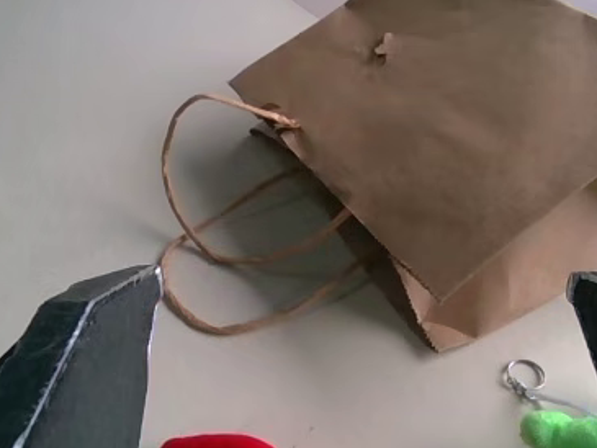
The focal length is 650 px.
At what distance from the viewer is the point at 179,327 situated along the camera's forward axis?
0.296 metres

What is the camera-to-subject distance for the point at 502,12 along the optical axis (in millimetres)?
321

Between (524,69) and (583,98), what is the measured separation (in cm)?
3.2

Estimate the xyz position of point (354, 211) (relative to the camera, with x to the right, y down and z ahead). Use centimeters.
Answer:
(2.6, -0.6, 30.0)

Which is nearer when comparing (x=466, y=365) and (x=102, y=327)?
(x=102, y=327)

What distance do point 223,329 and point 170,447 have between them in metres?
0.070

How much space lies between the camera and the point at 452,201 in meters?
0.278

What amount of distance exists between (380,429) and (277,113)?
0.570ft

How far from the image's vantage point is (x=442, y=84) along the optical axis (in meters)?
0.314

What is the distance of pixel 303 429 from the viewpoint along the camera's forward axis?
25.7cm

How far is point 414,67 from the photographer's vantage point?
330 millimetres

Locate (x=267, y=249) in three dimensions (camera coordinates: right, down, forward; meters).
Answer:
(-0.015, 0.013, 0.328)

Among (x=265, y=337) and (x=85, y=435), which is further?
(x=265, y=337)

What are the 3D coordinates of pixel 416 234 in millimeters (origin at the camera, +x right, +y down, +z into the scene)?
(51, 5, 279)

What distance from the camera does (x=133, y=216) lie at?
0.353 metres

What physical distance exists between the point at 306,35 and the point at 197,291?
0.170 metres

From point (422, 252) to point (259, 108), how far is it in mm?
130

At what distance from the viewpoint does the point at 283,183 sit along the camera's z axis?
1.183 ft

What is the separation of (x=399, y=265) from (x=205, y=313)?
9.2cm

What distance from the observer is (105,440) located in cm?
7.7

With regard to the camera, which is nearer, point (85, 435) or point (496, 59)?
point (85, 435)
